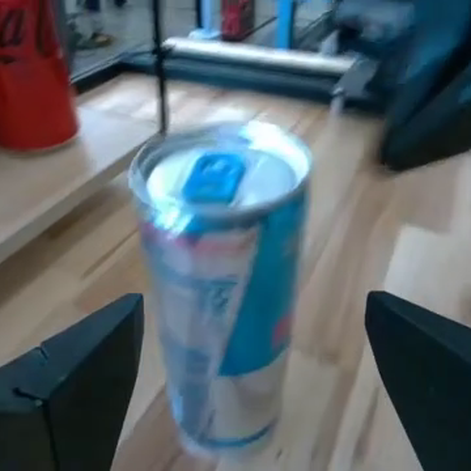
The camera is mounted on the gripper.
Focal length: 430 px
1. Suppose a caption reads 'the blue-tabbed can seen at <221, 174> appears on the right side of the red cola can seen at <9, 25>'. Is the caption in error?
no
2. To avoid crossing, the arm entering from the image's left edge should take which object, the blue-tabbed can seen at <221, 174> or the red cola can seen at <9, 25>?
the red cola can
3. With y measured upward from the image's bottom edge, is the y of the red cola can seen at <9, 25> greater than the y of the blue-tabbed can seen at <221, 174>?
yes
